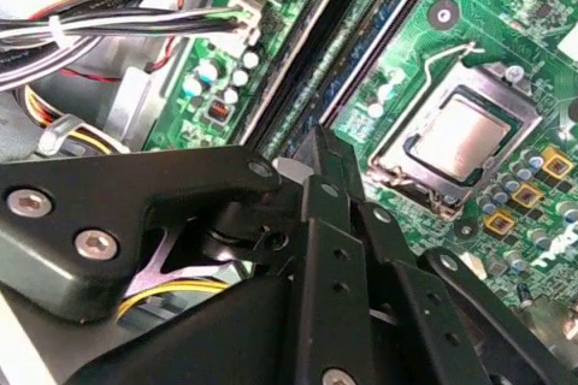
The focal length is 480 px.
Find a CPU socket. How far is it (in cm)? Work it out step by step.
Position in the image: (452, 141)
Edges: (403, 194), (505, 80)
Size in pixels = sqrt((505 - 403)^2 + (194 - 80)^2) = 153 px
Real size: about 6.6 cm
Distance from the camera = focal length * real size / size in pixels = 480 * 6.6 / 153 = 20.7 cm
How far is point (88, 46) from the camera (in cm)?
15.5
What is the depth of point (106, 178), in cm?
8.9
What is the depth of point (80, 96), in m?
0.228
